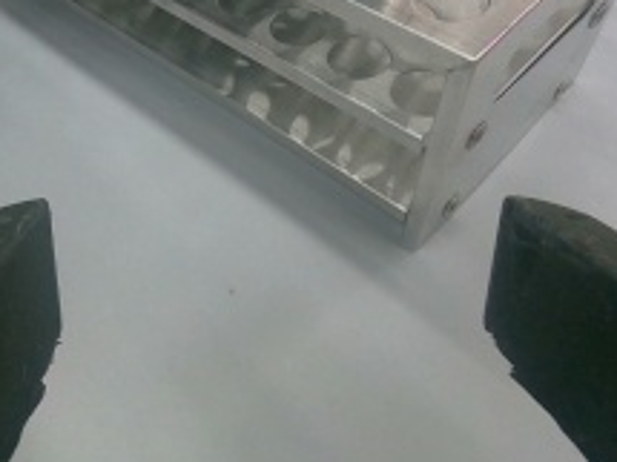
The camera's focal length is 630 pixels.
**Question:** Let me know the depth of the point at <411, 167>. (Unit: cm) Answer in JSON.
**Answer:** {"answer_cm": 18.8}

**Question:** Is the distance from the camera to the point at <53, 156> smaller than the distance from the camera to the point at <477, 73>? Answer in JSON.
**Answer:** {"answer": false}

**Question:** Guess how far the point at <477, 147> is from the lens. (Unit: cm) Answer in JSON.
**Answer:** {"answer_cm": 19.0}

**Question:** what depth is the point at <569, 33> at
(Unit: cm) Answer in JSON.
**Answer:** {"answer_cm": 19.8}

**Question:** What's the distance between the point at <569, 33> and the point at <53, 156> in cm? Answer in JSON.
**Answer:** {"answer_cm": 17.6}

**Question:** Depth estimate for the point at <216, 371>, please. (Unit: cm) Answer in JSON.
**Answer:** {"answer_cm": 17.6}

